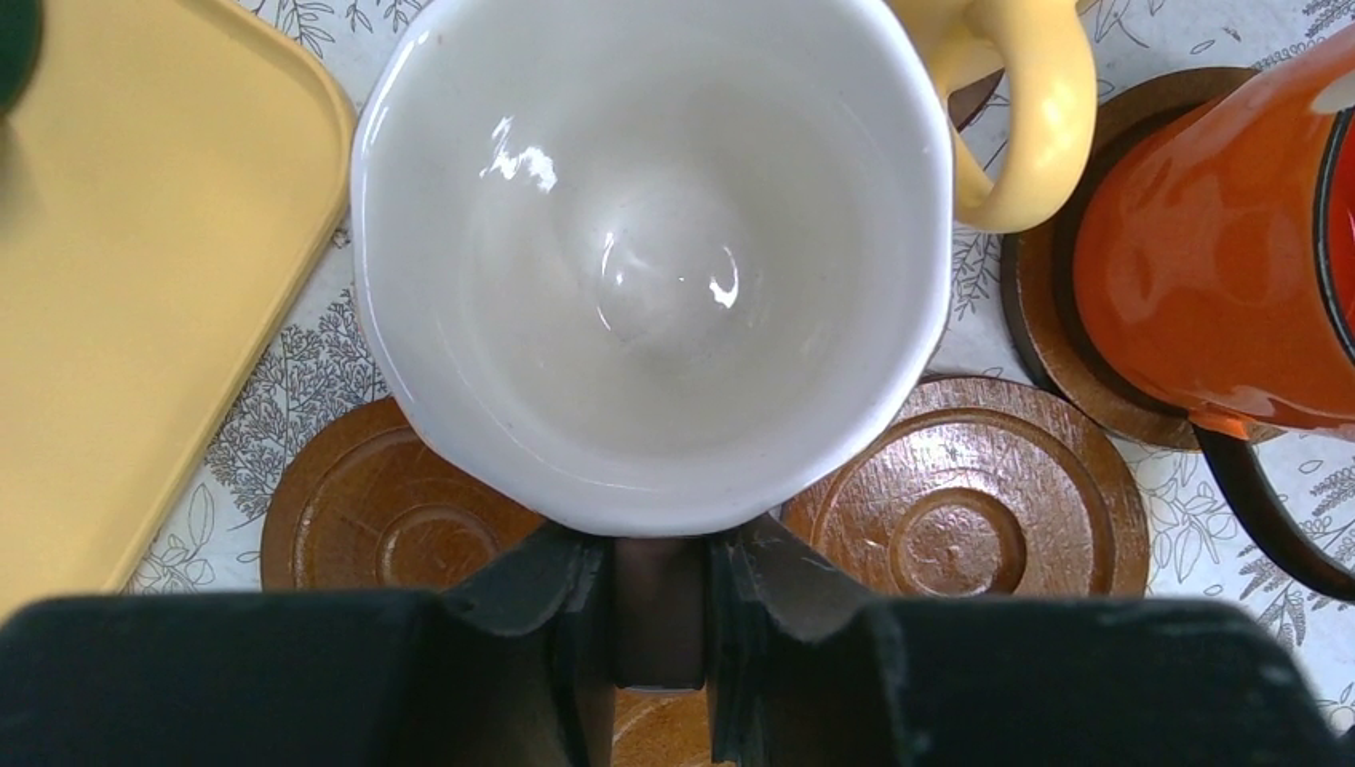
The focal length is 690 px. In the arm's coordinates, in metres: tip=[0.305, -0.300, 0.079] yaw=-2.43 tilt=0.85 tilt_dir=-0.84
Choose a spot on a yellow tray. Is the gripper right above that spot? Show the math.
Yellow tray: pixel (176, 131)
Spot straight below the gripper: (670, 477)
Error right in the image ≈ -0.155 m
Error up in the image ≈ 0.097 m
Image right, in the arm's axes = (cos(yaw), sin(yaw)) = (cos(-2.43), sin(-2.43)) = (-0.757, -0.653)
Image up, in the arm's axes = (-sin(yaw), cos(yaw)) = (0.653, -0.757)
Move = error right * image right + error up * image up = -0.155 * (-0.757, -0.653) + 0.097 * (0.653, -0.757) = (0.181, 0.028) m
New position = tip + move = (0.305, -0.300) + (0.181, 0.028) = (0.486, -0.272) m
Length of the move = sqrt(0.181^2 + 0.028^2) = 0.183 m
Lined up (within 0.02 m)? 0.183 >= 0.02, so no
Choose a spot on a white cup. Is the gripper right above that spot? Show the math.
White cup: pixel (651, 168)
Spot straight below the gripper: (670, 477)
Error right in the image ≈ -0.001 m
Error up in the image ≈ 0.054 m
Image right, in the arm's axes = (cos(yaw), sin(yaw)) = (cos(-2.43), sin(-2.43)) = (-0.757, -0.653)
Image up, in the arm's axes = (-sin(yaw), cos(yaw)) = (0.653, -0.757)
Move = error right * image right + error up * image up = -0.001 * (-0.757, -0.653) + 0.054 * (0.653, -0.757) = (0.036, -0.040) m
New position = tip + move = (0.305, -0.300) + (0.036, -0.040) = (0.341, -0.340) m
Length of the move = sqrt(0.036^2 + (-0.040)^2) = 0.054 m
Lined up (within 0.02 m)? 0.054 >= 0.02, so no
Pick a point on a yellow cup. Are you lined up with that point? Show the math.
Yellow cup: pixel (975, 35)
Spot straight below the gripper: (670, 477)
Error right in the image ≈ 0.055 m
Error up in the image ≈ 0.081 m
Image right, in the arm's axes = (cos(yaw), sin(yaw)) = (cos(-2.43), sin(-2.43)) = (-0.757, -0.653)
Image up, in the arm's axes = (-sin(yaw), cos(yaw)) = (0.653, -0.757)
Move = error right * image right + error up * image up = 0.055 * (-0.757, -0.653) + 0.081 * (0.653, -0.757) = (0.011, -0.097) m
New position = tip + move = (0.305, -0.300) + (0.011, -0.097) = (0.316, -0.397) m
Length of the move = sqrt(0.011^2 + (-0.097)^2) = 0.098 m
Lined up (within 0.02 m)? 0.098 >= 0.02, so no
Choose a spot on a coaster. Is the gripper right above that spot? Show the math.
Coaster: pixel (985, 504)
Spot straight below the gripper: (670, 477)
Error right in the image ≈ 0.092 m
Error up in the image ≈ -0.017 m
Image right, in the arm's axes = (cos(yaw), sin(yaw)) = (cos(-2.43), sin(-2.43)) = (-0.757, -0.653)
Image up, in the arm's axes = (-sin(yaw), cos(yaw)) = (0.653, -0.757)
Move = error right * image right + error up * image up = 0.092 * (-0.757, -0.653) + (-0.017) * (0.653, -0.757) = (-0.081, -0.047) m
New position = tip + move = (0.305, -0.300) + (-0.081, -0.047) = (0.224, -0.347) m
Length of the move = sqrt((-0.081)^2 + (-0.047)^2) = 0.094 m
Lined up (within 0.02 m)? 0.094 >= 0.02, so no
